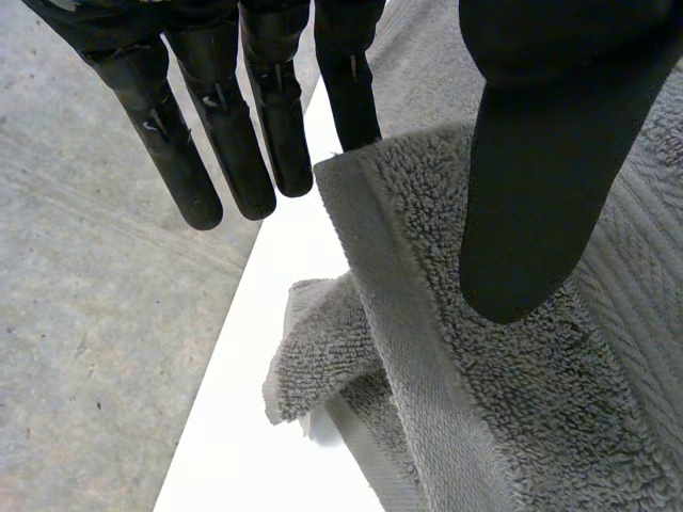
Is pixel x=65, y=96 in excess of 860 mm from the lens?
no

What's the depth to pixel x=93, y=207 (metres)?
0.498

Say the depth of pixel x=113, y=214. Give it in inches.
20.0

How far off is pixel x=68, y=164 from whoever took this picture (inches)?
19.3

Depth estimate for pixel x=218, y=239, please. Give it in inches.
22.6

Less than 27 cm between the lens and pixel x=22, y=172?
no

